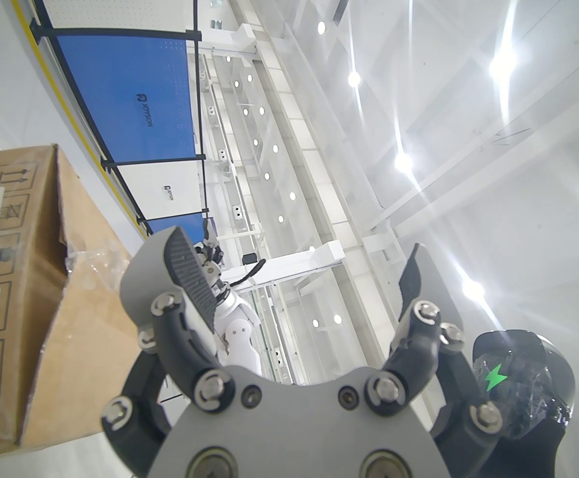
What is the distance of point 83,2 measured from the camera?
4.493 ft

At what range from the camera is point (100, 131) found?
2.289 m

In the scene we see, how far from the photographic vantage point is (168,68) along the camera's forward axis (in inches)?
77.24

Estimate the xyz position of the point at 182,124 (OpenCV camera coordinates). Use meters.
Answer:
(-1.176, -1.258, 2.515)

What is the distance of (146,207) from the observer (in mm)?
3613

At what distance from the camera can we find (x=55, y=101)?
172.7cm

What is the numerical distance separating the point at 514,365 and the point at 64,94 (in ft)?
10.191

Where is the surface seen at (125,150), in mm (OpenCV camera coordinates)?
(-1852, -1001, 2585)

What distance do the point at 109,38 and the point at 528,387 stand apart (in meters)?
2.806

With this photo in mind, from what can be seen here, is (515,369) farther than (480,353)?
No

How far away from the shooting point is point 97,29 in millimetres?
1544

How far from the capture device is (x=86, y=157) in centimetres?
223.0

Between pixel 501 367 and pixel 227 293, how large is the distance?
54.4 centimetres

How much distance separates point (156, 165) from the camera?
2.928 meters

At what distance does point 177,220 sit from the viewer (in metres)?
4.277

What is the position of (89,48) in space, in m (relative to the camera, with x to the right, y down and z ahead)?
(-1.533, -1.444, 1.638)

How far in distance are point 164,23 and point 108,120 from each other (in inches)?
43.23

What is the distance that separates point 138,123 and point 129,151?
434 mm

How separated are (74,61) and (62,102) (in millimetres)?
352
